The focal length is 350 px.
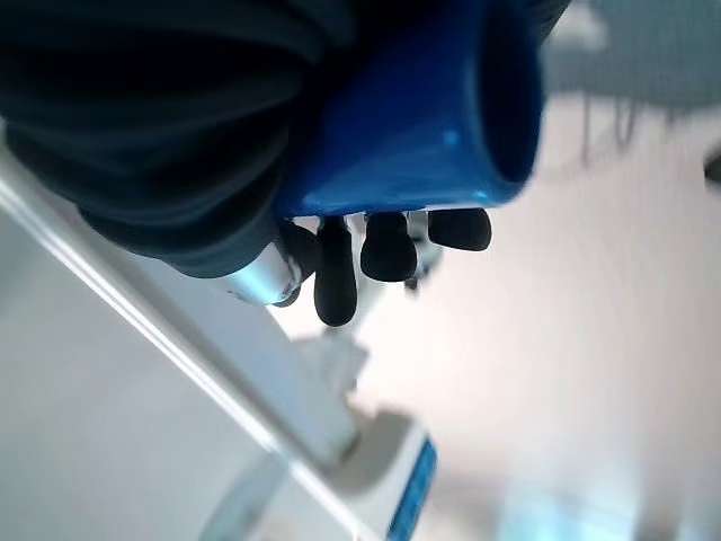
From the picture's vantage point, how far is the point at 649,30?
0.388 metres

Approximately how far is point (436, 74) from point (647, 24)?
20.90 inches

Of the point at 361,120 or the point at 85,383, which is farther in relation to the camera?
the point at 85,383

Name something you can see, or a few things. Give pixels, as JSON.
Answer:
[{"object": "blue crank handle", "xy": [427, 113]}]

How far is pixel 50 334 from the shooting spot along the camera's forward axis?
16.6 centimetres

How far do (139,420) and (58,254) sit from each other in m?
0.098

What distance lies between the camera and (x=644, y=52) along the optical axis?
0.402m

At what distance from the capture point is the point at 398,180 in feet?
0.217

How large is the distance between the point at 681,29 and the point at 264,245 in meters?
0.549

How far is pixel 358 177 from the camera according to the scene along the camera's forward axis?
2.74 inches

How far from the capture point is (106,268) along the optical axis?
0.552 feet

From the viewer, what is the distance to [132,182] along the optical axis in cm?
5.2

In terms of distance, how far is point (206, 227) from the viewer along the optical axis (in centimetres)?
6.4

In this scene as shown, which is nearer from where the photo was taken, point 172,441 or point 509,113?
point 509,113

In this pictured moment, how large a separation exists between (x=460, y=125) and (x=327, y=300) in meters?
0.096

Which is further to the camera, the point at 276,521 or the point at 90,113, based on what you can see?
the point at 276,521

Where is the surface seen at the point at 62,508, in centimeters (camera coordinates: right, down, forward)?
(-13.7, 10.8, 17.2)

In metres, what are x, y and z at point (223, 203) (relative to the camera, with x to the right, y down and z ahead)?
(-0.020, -0.014, 0.060)
